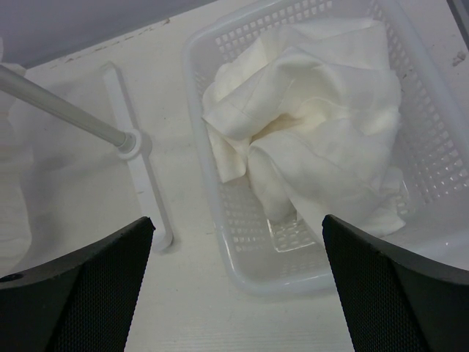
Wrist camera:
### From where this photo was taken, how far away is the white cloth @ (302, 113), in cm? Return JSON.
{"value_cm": 33.6}

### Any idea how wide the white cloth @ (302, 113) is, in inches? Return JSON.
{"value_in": 7.8}

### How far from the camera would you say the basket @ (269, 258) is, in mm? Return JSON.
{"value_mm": 357}

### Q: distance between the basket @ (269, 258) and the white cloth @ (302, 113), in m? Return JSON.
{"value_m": 0.180}

